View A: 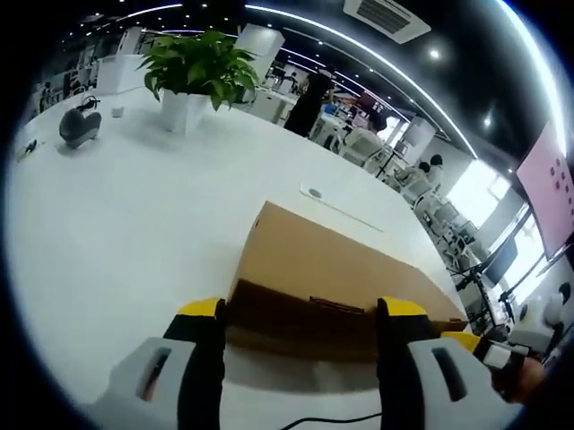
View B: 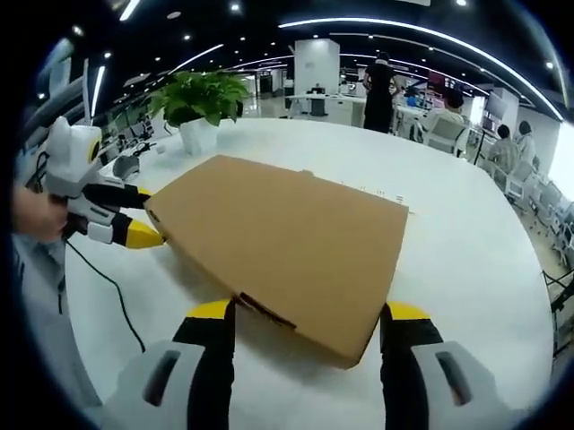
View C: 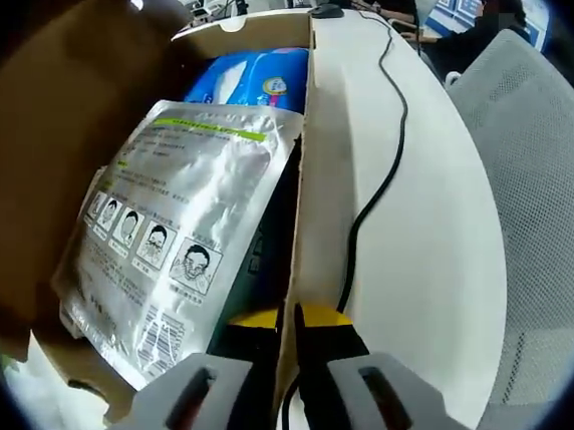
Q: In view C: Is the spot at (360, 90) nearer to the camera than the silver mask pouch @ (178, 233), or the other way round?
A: silver mask pouch @ (178, 233)
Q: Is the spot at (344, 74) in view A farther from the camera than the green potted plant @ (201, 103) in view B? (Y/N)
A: Y
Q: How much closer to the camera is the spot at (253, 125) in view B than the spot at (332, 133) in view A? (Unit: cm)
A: 186.4
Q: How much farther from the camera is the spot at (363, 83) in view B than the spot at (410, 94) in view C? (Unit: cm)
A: 187.8
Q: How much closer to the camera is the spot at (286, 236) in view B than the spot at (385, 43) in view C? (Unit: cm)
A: 12.1
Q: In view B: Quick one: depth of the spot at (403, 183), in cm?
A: 39.4
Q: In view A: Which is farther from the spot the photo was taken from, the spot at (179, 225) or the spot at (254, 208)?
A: spot at (254, 208)
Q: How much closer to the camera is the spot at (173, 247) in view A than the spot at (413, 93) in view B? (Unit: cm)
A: 364.4
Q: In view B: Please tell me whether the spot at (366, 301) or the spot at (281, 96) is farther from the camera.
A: spot at (281, 96)
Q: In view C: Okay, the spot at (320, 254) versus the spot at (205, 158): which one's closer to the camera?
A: spot at (205, 158)
